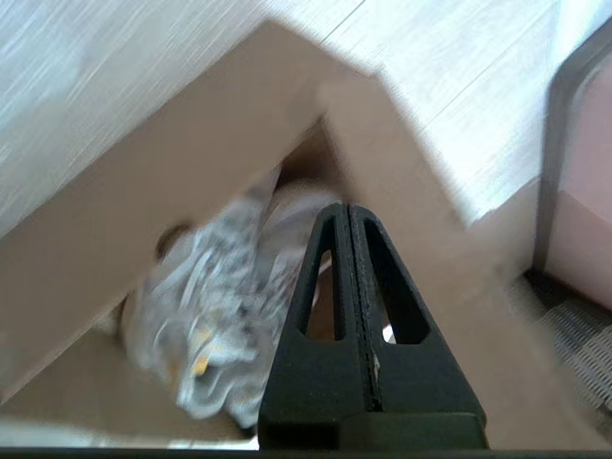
### How far off is the spot at (x=550, y=104) from the spot at (x=611, y=78) in cm? A rough figure will do. Format: JSON
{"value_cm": 9}

### How far is the spot at (x=583, y=80) to the spot at (x=560, y=71) in cm? A rough figure will do. Format: JSON
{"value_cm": 3}

### Depth estimate for the spot at (x=560, y=71), please. Give it in cm. A rough figure will do. Format: JSON
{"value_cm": 58}

### depth from camera for the spot at (x=550, y=104)
Give it in cm. A rough figure will do. Format: JSON
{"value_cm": 63}

### please estimate depth for the spot at (x=583, y=80)
Give it in cm. A rough figure will do. Format: JSON
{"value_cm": 56}

### How far is it from the spot at (x=600, y=22) over to the spot at (x=604, y=29) in cm? A rough figure will do. Format: JSON
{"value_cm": 1}

### Are the camera and the spot at (x=611, y=78) separated by more than 130 centimeters? Format: JSON
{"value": false}

